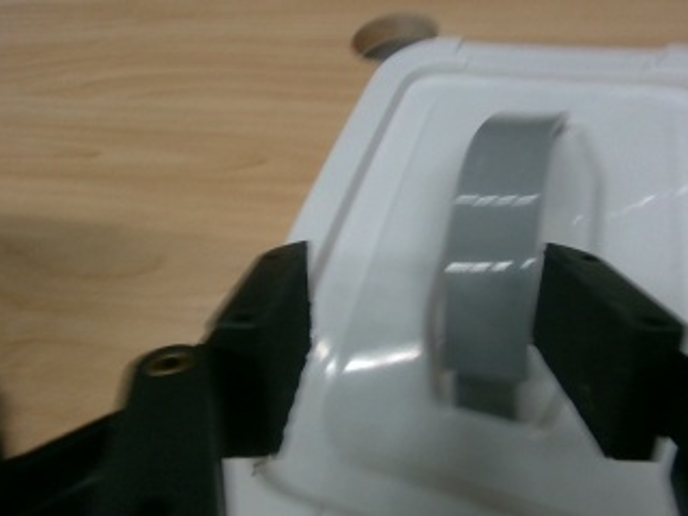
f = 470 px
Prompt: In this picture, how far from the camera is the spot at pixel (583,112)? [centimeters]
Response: From the viewpoint of this photo, the spot at pixel (583,112) is 20.2 centimeters away.

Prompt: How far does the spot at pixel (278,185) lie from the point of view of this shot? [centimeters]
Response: From where the picture was taken, the spot at pixel (278,185) is about 21.5 centimeters away.

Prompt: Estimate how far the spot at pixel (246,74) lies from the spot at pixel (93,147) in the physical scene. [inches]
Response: The straight-line distance between the spot at pixel (93,147) and the spot at pixel (246,74) is 3.6 inches.

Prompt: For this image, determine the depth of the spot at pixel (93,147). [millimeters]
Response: The distance from the camera to the spot at pixel (93,147) is 261 millimeters.

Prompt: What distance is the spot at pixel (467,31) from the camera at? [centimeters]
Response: Seen from the camera, the spot at pixel (467,31) lies at a depth of 25.3 centimeters.

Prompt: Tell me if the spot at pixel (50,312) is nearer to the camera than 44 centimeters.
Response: Yes.

